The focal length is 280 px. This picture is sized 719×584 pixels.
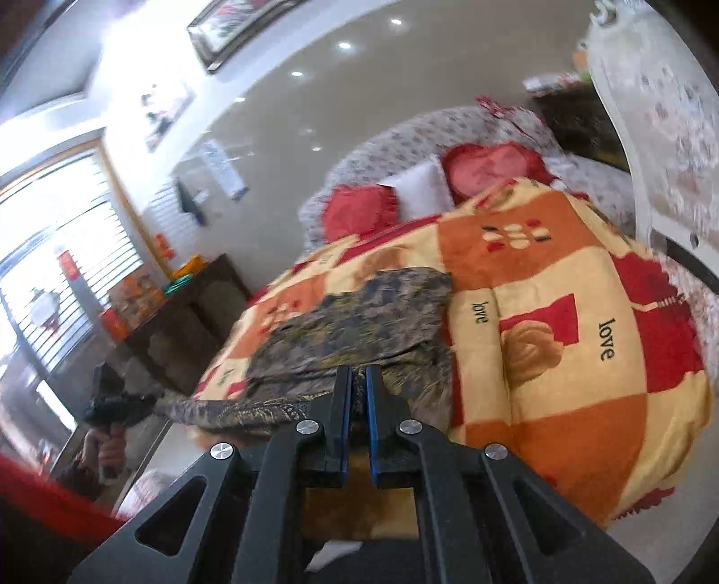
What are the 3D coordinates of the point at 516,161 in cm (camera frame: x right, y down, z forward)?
(57.6, -51.8, 81.1)

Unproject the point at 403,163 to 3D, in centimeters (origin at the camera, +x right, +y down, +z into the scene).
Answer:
(18.8, -61.0, 110.2)

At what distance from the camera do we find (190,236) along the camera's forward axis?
6.661 ft

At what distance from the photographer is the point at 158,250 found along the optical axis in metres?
2.151

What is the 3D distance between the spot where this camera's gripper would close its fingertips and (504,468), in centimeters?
8.2

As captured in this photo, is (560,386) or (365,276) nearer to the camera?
(560,386)

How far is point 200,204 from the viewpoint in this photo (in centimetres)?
183.3

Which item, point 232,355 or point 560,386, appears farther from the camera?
point 232,355

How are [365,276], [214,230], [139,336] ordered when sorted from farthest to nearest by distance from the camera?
[214,230]
[139,336]
[365,276]

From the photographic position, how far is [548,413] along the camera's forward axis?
23.8 cm

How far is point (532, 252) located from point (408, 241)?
0.928ft

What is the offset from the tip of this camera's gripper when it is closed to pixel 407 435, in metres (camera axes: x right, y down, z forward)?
(0.013, 0.003, -0.056)

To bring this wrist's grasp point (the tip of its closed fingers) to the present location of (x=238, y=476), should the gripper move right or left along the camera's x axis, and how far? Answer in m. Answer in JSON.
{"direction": "left", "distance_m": 0.035}

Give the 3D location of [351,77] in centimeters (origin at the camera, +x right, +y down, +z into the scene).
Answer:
(-4.8, -119.9, 112.0)

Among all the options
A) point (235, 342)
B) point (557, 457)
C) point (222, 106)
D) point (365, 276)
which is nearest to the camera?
point (557, 457)

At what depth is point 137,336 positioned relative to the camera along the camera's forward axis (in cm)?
159.3

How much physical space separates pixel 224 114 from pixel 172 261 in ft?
5.045

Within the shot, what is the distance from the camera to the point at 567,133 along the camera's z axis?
0.854 m

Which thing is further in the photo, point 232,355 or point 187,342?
point 187,342

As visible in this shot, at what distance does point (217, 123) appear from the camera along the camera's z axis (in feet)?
4.640

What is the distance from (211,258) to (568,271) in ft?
7.891

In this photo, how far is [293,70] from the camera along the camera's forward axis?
1.144 meters

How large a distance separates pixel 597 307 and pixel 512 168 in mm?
778

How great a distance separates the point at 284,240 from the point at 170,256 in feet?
4.513

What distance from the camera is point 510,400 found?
29.4cm

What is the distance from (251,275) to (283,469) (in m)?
2.233

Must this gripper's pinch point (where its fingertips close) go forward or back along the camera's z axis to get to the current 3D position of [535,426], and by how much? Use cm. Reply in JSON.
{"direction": "forward", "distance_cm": 11.2}
